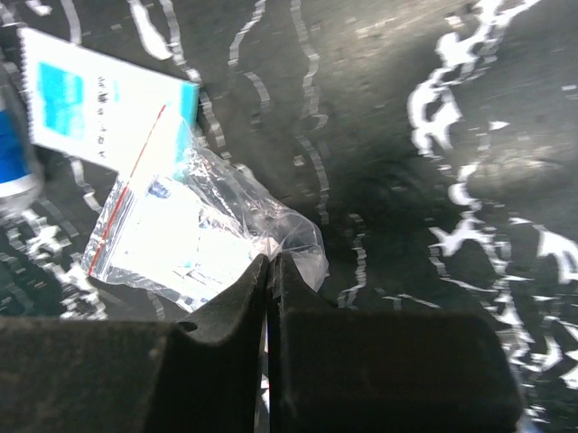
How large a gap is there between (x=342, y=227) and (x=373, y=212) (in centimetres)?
1.6

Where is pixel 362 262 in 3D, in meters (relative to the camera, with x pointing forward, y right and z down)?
(0.166, 0.034, 0.020)

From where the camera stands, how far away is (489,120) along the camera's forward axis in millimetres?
126

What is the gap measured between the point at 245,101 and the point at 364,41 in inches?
2.14

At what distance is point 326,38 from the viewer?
0.133m

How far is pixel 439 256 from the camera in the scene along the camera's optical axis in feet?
0.501

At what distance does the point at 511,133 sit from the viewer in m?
0.126

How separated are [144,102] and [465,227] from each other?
0.154 meters

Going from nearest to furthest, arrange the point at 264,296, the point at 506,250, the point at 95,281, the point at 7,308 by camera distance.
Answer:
the point at 264,296 < the point at 506,250 < the point at 95,281 < the point at 7,308

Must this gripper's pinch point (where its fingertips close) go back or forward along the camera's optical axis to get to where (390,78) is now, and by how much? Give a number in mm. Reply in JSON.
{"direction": "back", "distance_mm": 18}

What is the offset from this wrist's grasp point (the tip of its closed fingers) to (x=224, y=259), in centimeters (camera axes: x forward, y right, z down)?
(2.9, -2.5, 0.3)

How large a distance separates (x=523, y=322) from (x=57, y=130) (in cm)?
25.0

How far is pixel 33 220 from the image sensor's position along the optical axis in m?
0.236

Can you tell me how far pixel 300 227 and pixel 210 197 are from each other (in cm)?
4.7

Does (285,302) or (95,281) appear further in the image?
(95,281)

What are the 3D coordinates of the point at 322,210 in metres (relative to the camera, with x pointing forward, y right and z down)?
(0.162, 0.015, -0.004)

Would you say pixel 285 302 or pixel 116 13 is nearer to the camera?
pixel 285 302

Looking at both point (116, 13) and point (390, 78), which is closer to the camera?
point (390, 78)

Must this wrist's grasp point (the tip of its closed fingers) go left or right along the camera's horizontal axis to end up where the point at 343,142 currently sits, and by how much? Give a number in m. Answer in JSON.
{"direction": "right", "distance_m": 0.030}

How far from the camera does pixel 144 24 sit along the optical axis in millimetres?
155

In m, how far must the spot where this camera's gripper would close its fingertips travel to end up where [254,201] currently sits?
0.032

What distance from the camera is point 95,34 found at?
16.5 cm

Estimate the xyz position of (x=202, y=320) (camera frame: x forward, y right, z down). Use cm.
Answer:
(7.7, -1.9, 2.2)

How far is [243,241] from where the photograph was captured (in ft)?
0.565

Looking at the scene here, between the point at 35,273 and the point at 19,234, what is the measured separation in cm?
3.3

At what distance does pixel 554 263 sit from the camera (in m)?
0.138

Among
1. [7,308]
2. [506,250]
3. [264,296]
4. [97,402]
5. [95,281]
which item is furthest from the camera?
[7,308]
